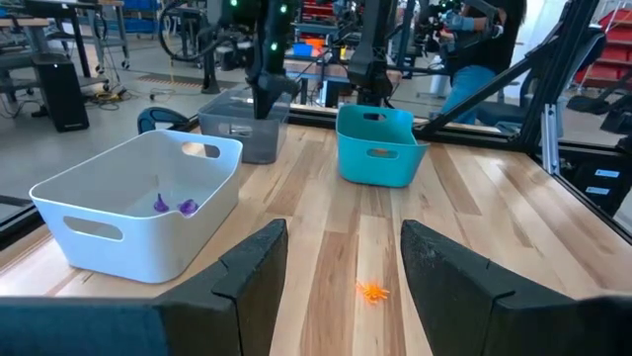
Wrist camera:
> Were the orange spider dragged directly away from the gripper, would it drift left or right in this view?
(1) right
(2) left
(1)
> From the camera's own point of view, is the white bin near (121,240) toward its left or right?
(1) right
(2) left
(2)
